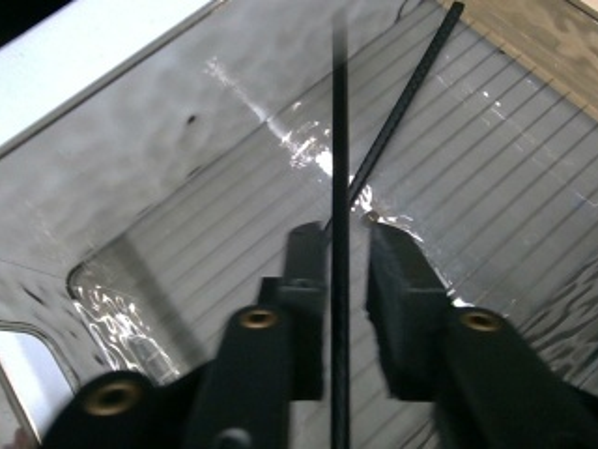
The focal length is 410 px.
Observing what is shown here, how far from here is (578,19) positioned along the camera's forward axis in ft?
0.579

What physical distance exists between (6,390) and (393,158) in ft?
0.551

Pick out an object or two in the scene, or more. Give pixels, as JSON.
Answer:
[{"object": "black chopstick", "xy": [339, 141]}]

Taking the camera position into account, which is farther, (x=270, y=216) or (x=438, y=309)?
(x=270, y=216)

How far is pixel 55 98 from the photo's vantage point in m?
0.229

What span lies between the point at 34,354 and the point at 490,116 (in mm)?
238

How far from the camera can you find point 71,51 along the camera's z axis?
9.39 inches

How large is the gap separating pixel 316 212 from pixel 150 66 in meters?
0.090

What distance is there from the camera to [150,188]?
0.188 meters

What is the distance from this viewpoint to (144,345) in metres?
0.179

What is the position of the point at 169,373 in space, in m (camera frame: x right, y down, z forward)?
(-0.056, 0.064, 0.174)

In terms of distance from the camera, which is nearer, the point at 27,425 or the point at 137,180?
the point at 27,425

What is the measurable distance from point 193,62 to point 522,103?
15.2 cm

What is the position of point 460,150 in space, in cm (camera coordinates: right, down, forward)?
(7.6, -3.5, 18.9)

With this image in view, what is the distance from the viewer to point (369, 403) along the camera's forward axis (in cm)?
15.9

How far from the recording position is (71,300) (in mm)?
186

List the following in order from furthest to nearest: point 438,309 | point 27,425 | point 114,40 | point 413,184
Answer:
point 114,40 → point 413,184 → point 27,425 → point 438,309

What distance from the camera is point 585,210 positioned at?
6.78 inches
